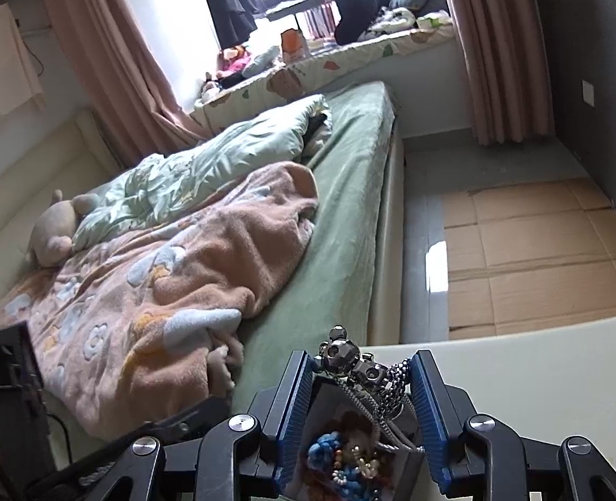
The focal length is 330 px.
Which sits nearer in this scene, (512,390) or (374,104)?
(512,390)

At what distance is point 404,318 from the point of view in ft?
2.96

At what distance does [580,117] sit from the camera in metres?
0.96

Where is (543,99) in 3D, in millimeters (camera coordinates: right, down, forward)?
(1060, -745, 1160)

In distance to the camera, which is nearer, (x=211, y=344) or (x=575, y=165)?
(x=211, y=344)

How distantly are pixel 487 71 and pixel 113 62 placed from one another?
201.2 cm

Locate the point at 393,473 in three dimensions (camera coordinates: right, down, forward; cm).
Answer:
(6.3, 17.9, 21.8)

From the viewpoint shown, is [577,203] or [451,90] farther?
[451,90]

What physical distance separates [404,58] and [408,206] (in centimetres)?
74.6

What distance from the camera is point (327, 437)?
24.3cm

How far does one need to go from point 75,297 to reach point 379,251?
848mm

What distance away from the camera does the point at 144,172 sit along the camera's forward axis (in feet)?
3.90

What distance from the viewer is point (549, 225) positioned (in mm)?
919

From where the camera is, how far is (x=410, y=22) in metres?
1.33

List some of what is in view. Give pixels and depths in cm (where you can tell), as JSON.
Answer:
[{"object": "silver beaded chain", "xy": [365, 375]}, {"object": "box", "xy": [354, 478], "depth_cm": 21.8}]

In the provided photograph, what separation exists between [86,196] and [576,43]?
2120 mm

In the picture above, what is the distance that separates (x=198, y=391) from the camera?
32.9 cm

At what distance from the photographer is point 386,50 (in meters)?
1.36
